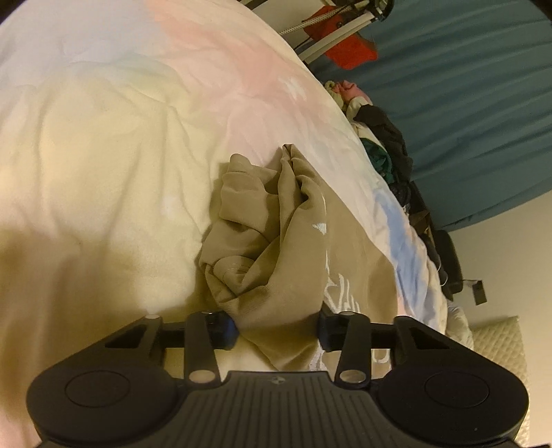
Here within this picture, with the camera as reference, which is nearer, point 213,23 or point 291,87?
point 213,23

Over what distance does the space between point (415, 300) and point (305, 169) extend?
19.77 inches

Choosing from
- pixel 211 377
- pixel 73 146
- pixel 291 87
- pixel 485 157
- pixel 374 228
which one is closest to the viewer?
pixel 211 377

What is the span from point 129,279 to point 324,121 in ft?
1.427

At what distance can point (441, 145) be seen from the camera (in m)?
1.396

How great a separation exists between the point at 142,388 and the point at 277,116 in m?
0.314

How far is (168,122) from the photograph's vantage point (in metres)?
0.157

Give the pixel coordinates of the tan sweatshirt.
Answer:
(276, 234)

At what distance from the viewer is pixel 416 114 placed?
4.293ft

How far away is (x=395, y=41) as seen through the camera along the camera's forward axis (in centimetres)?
102.0

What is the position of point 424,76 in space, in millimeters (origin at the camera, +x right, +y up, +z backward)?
(850, 970, -1123)

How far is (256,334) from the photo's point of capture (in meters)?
0.126

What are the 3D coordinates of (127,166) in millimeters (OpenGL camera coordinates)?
(-90, 42, -125)

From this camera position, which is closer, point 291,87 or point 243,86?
point 243,86

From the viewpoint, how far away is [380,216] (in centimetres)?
48.1

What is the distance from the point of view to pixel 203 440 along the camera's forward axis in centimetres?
3.8

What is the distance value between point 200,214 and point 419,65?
5.272ft

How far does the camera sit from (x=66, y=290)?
0.288 ft
